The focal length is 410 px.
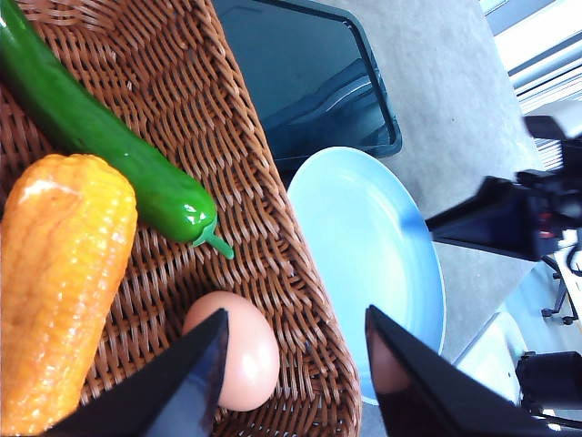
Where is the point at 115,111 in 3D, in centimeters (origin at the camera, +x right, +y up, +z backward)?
(-10.5, 6.0, -23.3)

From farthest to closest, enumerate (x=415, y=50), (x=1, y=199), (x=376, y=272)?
1. (x=415, y=50)
2. (x=376, y=272)
3. (x=1, y=199)

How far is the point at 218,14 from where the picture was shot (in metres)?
0.324

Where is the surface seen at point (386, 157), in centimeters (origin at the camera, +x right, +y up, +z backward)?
(9.0, 6.5, -44.4)

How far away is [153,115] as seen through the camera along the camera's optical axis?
0.243 meters

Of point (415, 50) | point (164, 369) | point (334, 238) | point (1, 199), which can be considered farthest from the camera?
point (415, 50)

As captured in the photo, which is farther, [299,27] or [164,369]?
[299,27]

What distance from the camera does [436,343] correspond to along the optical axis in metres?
0.353

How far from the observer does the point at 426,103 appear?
0.558m

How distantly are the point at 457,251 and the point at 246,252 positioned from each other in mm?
344

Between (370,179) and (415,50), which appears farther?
(415,50)

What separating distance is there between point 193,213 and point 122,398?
133 mm

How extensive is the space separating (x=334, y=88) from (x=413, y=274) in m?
0.198

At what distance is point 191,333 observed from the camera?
0.106 metres

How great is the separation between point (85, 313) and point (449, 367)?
0.126 metres

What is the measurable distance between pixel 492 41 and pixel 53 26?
0.903 m

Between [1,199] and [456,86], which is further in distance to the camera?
[456,86]

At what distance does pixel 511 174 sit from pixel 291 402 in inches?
25.01

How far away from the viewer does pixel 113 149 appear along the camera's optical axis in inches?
7.64

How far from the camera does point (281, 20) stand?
0.379 meters

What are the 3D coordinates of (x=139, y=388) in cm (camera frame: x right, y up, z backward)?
(-3.2, -3.3, -8.1)

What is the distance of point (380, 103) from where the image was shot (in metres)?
0.465

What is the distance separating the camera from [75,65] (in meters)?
0.227
